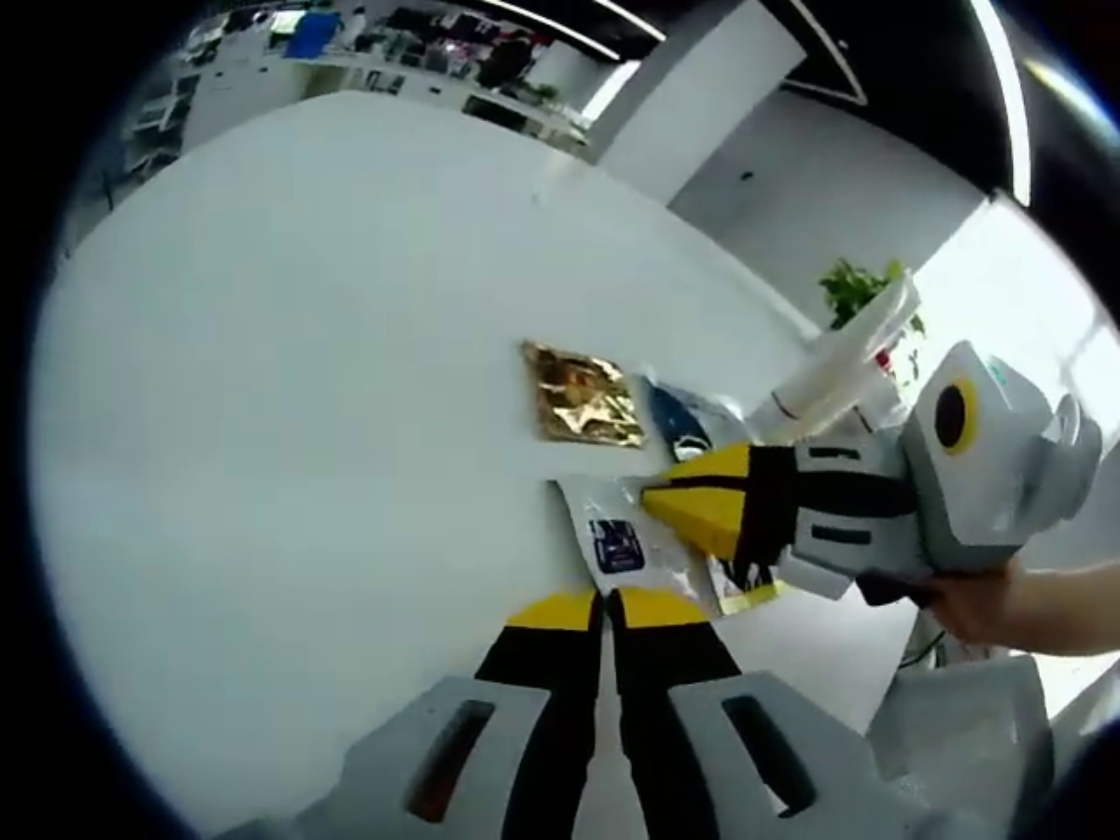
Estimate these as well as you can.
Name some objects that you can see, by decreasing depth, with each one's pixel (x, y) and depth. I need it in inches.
1. green potted plant: [847, 287]; 30.8 in
2. gold foil packet: [580, 398]; 7.4 in

